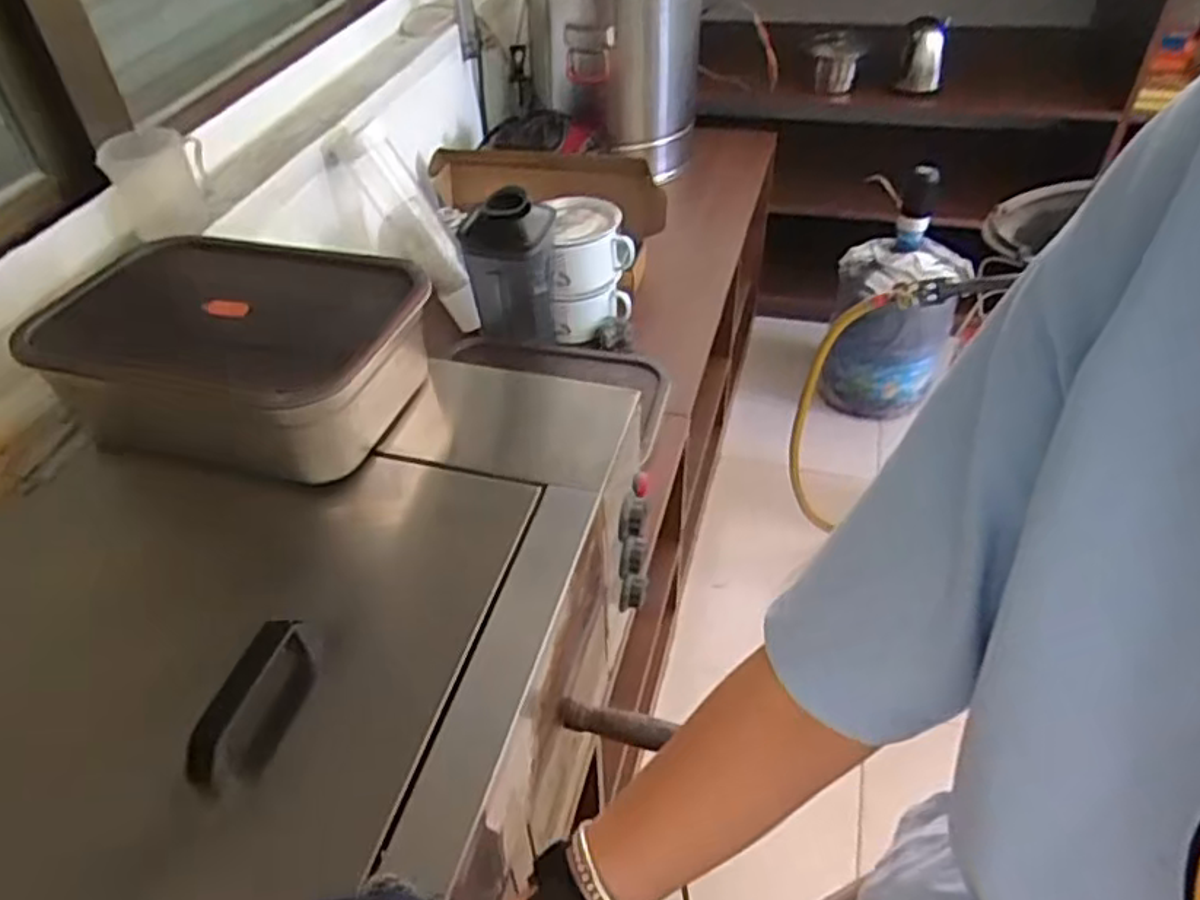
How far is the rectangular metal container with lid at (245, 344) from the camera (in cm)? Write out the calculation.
Endpoints: (12, 334), (425, 381)
True size ≈ 40.8 cm
Size in pixels = √((425 - 12)² + (381 - 334)²) = 416 px
Focal length ≈ 830 px
Distance from the camera = focal length × true size / size in pixels = 830 × 40.8 / 416 = 81.4 cm
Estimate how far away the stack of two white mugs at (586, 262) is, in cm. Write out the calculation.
Endpoints: (581, 196), (588, 343)
True size ≈ 25.5 cm
Size in pixels = √((588 - 581)² + (343 - 196)²) = 147 px
Distance from the camera = focal length × true size / size in pixels = 830 × 25.5 / 147 = 144.0 cm
